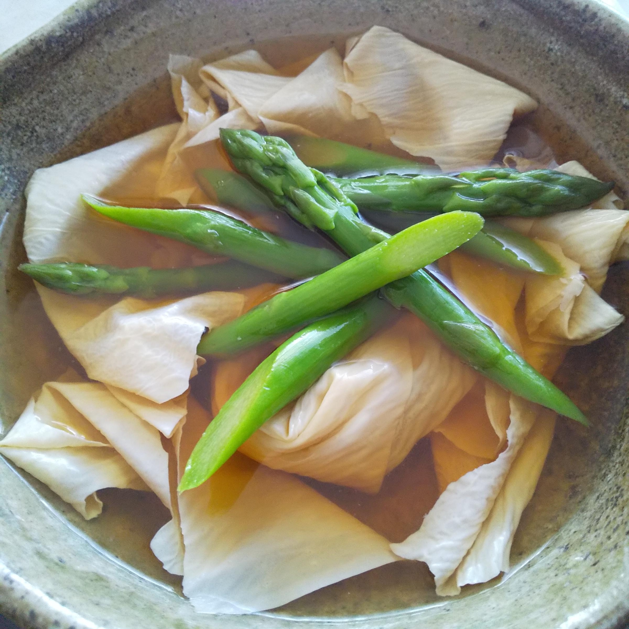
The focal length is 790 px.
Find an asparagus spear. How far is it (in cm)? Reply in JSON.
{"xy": [407, 287], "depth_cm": 17.5}
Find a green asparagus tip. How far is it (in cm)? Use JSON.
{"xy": [63, 275], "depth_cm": 18.5}
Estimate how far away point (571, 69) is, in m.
0.185
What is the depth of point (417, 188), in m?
0.186
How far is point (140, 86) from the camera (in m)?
0.202
